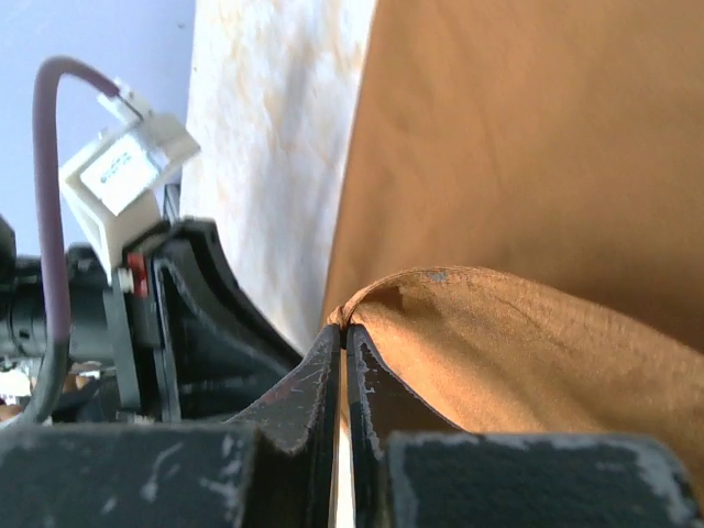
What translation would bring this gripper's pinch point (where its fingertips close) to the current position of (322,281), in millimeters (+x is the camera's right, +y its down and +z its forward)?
(-15, -12, 126)

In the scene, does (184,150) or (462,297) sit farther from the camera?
(184,150)

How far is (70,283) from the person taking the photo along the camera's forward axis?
240 mm

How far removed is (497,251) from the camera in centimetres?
15.4

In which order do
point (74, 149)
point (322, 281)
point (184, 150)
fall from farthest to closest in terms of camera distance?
point (74, 149) → point (322, 281) → point (184, 150)

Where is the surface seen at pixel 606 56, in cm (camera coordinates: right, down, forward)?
(6.3, -5.1, 11.6)

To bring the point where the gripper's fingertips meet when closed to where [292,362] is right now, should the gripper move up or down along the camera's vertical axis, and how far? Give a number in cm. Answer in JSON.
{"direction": "down", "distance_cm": 3.1}

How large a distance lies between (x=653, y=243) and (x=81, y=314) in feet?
0.801

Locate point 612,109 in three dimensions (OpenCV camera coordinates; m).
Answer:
(0.065, -0.038, 0.117)

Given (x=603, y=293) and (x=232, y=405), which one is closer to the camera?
(x=603, y=293)

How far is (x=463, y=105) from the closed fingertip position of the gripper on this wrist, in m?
0.086

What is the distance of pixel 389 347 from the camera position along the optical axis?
0.158 metres

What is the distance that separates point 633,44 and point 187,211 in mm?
517

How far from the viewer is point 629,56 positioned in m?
0.112

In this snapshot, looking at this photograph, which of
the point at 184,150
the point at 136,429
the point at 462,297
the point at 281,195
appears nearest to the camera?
the point at 136,429

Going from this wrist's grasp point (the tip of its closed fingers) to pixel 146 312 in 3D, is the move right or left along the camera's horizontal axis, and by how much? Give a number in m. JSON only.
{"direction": "left", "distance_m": 0.098}

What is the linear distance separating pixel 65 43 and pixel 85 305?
1.143ft

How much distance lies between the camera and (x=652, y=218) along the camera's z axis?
0.366 ft

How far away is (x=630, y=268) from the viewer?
0.118 meters

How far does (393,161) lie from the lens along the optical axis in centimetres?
19.7

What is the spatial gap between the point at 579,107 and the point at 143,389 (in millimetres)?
228

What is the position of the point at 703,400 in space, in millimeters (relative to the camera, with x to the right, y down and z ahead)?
(76, 30, 100)

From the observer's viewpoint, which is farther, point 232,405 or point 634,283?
point 232,405

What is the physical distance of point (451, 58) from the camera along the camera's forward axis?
163 millimetres

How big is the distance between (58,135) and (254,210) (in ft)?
1.038

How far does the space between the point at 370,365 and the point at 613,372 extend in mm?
61

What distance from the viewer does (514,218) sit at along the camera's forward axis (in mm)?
147
